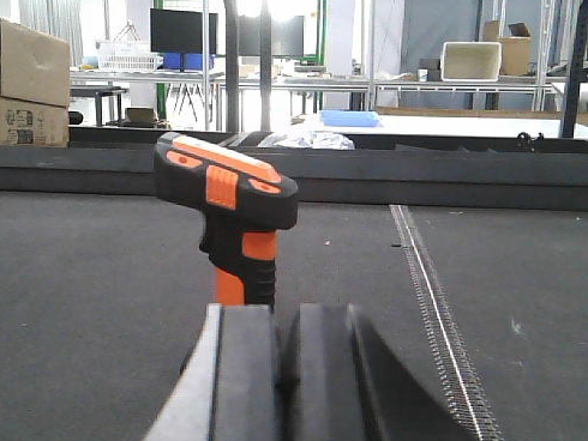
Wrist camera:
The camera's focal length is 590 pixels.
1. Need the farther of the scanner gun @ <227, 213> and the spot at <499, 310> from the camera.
the spot at <499, 310>
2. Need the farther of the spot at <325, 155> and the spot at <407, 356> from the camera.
the spot at <325, 155>
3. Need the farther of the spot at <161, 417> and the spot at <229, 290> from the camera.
the spot at <229, 290>
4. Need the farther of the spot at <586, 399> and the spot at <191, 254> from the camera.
the spot at <191, 254>
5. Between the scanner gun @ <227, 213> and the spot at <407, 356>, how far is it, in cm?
about 20.7 centimeters
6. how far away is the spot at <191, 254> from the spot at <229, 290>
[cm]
about 29.9 centimeters
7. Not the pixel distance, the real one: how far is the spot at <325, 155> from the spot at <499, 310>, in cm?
about 44.4 centimeters
